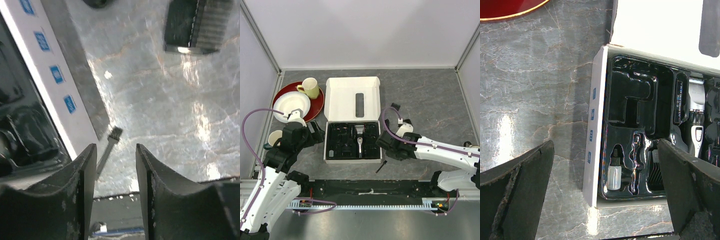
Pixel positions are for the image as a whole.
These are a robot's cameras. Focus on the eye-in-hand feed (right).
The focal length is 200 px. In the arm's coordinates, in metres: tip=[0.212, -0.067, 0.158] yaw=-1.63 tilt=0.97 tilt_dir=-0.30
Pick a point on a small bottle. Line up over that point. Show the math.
Small bottle: pixel (615, 175)
Going straight down, the gripper lands at: (573, 137)
Error right in the picture: about 0.047 m
Error up in the picture: about -0.047 m
Picture right, in the arm's axes = (cos(yaw), sin(yaw)) = (cos(-1.63), sin(-1.63)) = (-0.059, -0.998)
Picture up, in the arm's axes = (-sin(yaw), cos(yaw)) = (0.998, -0.059)
Move = error right * picture right + error up * picture up = 0.047 * (-0.059, -0.998) + (-0.047) * (0.998, -0.059) = (-0.050, -0.044) m
New position = tip + move = (0.212, -0.067) + (-0.050, -0.044) = (0.162, -0.111) m
Length of the move = sqrt((-0.050)^2 + (-0.044)^2) = 0.067 m
Lined up before the move (within 0.02 m)? 0.067 >= 0.02, so no
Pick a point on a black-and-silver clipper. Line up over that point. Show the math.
Black-and-silver clipper: pixel (695, 115)
Going straight down, the gripper lands at: (573, 137)
Error right in the picture: about 0.185 m
Error up in the picture: about 0.034 m
Picture right, in the arm's axes = (cos(yaw), sin(yaw)) = (cos(-1.63), sin(-1.63)) = (-0.059, -0.998)
Picture up, in the arm's axes = (-sin(yaw), cos(yaw)) = (0.998, -0.059)
Move = error right * picture right + error up * picture up = 0.185 * (-0.059, -0.998) + 0.034 * (0.998, -0.059) = (0.023, -0.187) m
New position = tip + move = (0.212, -0.067) + (0.023, -0.187) = (0.235, -0.254) m
Length of the move = sqrt(0.023^2 + (-0.187)^2) = 0.188 m
Lined up before the move (within 0.02 m)? 0.188 >= 0.02, so no
